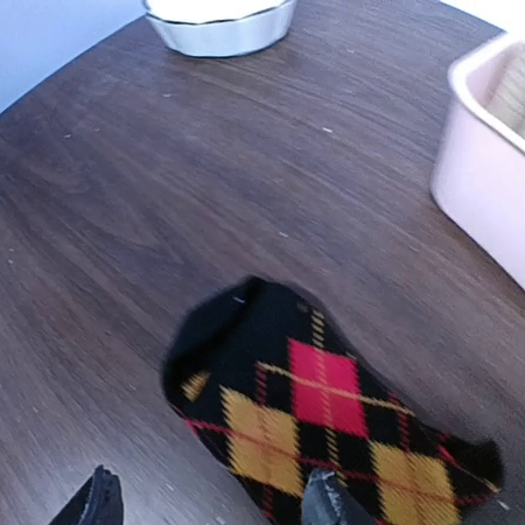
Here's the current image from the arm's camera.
<question>How much space is there between your fingertips and the argyle sock @ 264,378 (centimetres)? Round it.</question>
<answer>8 cm.</answer>
